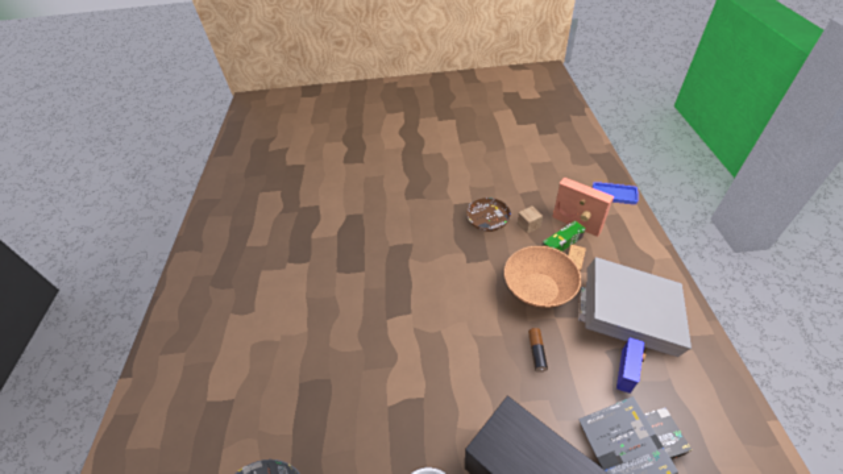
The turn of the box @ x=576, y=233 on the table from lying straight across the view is 34 degrees.
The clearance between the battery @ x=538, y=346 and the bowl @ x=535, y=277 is 3.5 centimeters.
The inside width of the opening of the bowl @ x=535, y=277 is 12.8 centimeters.
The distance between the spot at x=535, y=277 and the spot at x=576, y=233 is 12.6 centimeters.
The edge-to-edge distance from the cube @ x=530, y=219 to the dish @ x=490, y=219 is 1.6 centimeters.
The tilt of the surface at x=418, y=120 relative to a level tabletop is 0 degrees.
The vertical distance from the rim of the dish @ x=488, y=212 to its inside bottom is 1.4 centimeters.
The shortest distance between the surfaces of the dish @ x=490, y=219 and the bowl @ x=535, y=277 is 9.9 centimeters.
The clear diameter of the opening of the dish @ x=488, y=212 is 9.1 centimeters.
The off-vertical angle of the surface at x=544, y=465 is 90 degrees.
